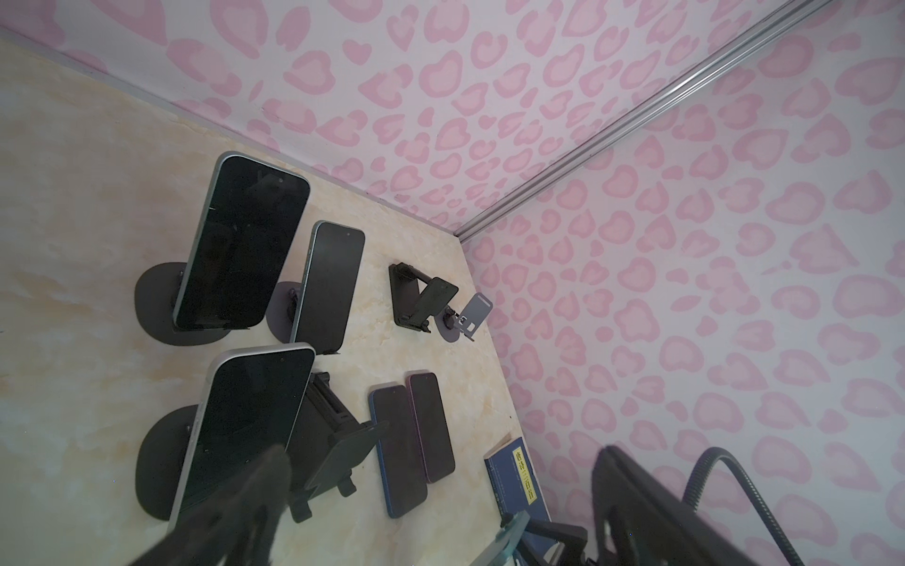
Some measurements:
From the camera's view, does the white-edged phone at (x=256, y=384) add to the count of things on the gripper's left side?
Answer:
Yes
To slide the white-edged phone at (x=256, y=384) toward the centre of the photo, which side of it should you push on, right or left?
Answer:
Left
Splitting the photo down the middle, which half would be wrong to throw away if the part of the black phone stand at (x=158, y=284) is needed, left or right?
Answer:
Left
